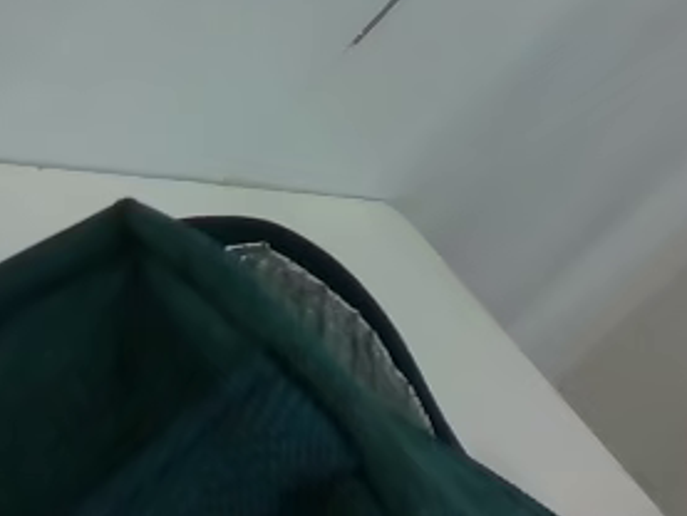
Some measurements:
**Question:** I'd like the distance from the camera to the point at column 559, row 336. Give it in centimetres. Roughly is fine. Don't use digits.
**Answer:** One hundred sixty-four centimetres

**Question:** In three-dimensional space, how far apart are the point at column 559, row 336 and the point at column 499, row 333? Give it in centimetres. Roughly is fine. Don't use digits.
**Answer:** Sixty-nine centimetres

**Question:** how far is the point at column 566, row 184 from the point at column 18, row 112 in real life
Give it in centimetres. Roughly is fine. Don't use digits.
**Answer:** Sixty-five centimetres

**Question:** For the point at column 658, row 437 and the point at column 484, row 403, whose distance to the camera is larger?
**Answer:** The point at column 658, row 437

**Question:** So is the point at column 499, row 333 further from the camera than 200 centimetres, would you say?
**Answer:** No

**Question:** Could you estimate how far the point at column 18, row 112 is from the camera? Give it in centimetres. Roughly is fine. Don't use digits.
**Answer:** Sixty centimetres

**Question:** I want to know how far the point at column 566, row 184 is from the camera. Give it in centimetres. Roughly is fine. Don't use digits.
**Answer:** One hundred eighteen centimetres

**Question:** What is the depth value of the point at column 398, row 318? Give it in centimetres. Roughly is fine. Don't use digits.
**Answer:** Eighty-four centimetres

